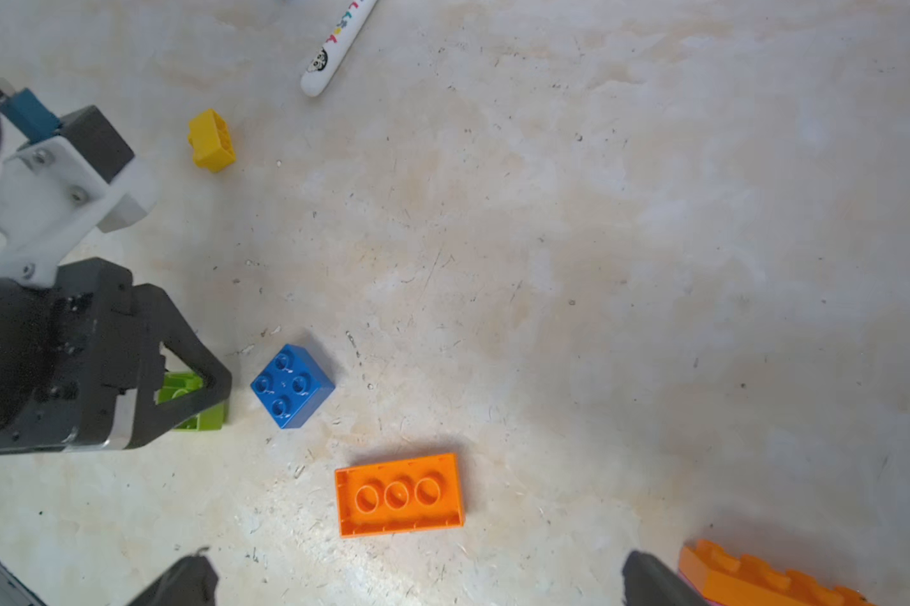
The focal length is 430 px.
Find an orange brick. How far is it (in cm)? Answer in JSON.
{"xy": [398, 495], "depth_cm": 21.6}
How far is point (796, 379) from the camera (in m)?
0.186
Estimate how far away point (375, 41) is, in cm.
27.3
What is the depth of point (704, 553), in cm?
17.5
